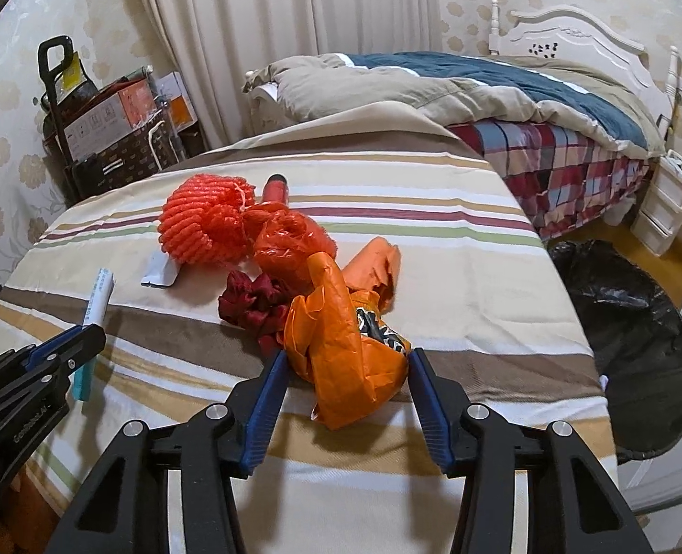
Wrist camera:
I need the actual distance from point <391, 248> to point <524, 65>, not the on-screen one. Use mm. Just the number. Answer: 2150
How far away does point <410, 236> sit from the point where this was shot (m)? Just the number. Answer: 0.206
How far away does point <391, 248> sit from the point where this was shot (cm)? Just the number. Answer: 18.0
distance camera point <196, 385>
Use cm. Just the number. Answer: 14.1
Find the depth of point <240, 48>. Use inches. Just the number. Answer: 52.8
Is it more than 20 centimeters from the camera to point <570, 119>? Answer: Yes.
